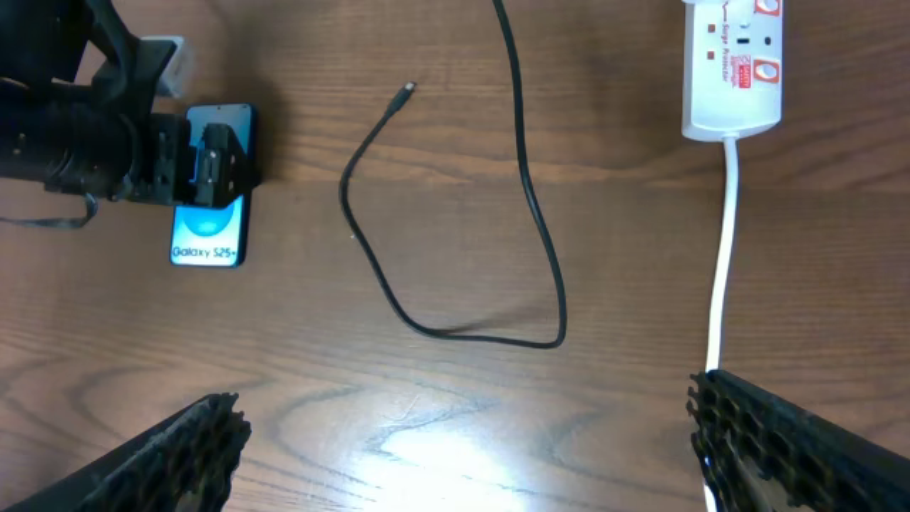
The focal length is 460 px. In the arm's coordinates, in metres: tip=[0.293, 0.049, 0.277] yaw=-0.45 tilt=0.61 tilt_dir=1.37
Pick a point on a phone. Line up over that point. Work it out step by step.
Phone: at (209, 229)
Going straight down, the gripper lands at: (512, 354)
Gap right in the image: about -0.274 m
Gap up in the image: about 0.108 m
Image right, in the arm's axes = (cos(yaw), sin(yaw)) = (cos(-0.45), sin(-0.45)) = (0.900, -0.435)
Image up, in the arm's axes = (-sin(yaw), cos(yaw)) = (0.435, 0.900)
Move = gap right * image right + gap up * image up = -0.274 * (0.900, -0.435) + 0.108 * (0.435, 0.900) = (-0.200, 0.216) m
New position = tip + move = (0.293, 0.049) + (-0.200, 0.216) = (0.093, 0.265) m
Distance to move = sqrt((-0.200)^2 + 0.216^2) = 0.294 m
Already lined up (within 0.02 m)? 0.294 >= 0.02, so no
